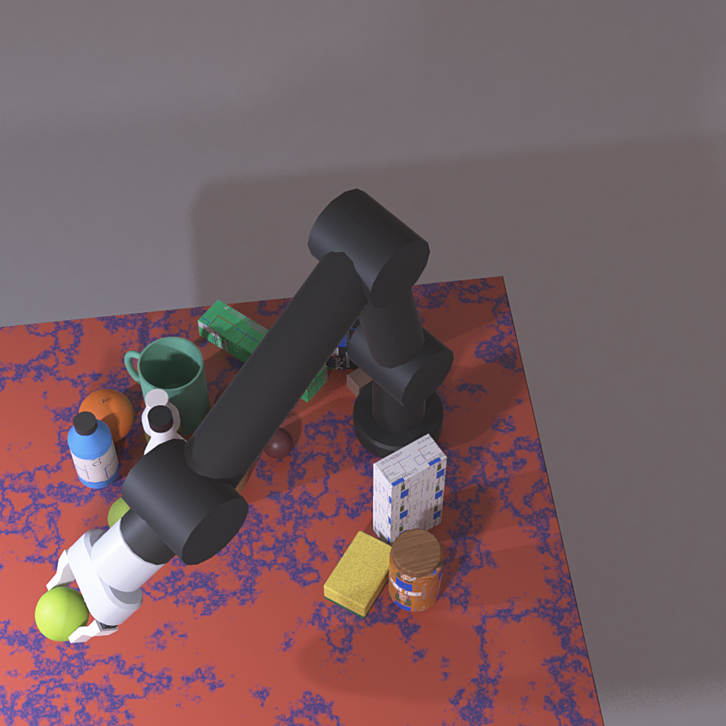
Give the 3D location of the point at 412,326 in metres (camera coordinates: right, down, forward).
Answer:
(0.061, -0.045, 1.845)

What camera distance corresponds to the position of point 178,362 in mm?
2090

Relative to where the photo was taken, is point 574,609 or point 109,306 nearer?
point 574,609

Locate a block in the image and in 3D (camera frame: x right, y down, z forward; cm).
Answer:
(357,380), at (-0.8, 2.5, 210.6)

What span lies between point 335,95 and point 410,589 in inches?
69.42

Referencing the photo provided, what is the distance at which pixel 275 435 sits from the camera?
80.28 inches

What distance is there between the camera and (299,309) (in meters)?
1.663

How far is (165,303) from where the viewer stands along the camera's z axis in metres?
3.075

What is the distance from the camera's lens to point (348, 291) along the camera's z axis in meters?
1.667

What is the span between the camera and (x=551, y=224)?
3191mm

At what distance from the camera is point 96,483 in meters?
2.031

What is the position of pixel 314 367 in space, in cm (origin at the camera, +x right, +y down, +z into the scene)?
(-5.3, 0.5, 166.4)

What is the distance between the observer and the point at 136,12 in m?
3.554

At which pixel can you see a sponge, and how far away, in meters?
(359,575), 1.931 meters

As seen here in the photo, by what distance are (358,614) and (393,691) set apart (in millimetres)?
111

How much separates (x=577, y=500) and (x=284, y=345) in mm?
1295

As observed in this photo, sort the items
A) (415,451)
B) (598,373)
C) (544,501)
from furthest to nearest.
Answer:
(598,373) → (544,501) → (415,451)

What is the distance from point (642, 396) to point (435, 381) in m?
1.086

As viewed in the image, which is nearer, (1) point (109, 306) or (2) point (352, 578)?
(2) point (352, 578)
